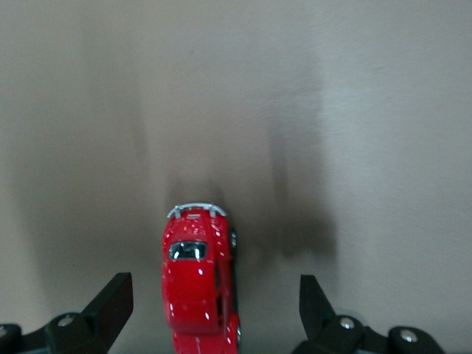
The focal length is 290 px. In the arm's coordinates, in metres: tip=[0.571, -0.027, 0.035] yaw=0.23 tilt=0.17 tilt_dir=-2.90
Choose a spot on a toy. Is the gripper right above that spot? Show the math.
Toy: at (195, 283)
Where the gripper would land: (219, 282)
Offset right in the image ≈ -0.010 m
Offset up in the image ≈ 0.003 m
Image right, in the arm's axes = (cos(yaw), sin(yaw)) = (cos(0.23), sin(0.23)) = (0.974, 0.228)
Image up, in the arm's axes = (-sin(yaw), cos(yaw)) = (-0.228, 0.974)
Move = offset right · image right + offset up · image up = -0.010 · (0.974, 0.228) + 0.003 · (-0.228, 0.974) = (-0.010, 0.001) m
New position = tip + move = (0.571, -0.027) + (-0.010, 0.001) = (0.561, -0.026) m
Length of the move = √((-0.010)² + 0.001²) = 0.010 m
Lined up (within 0.02 m)? 0.010 < 0.02, so yes
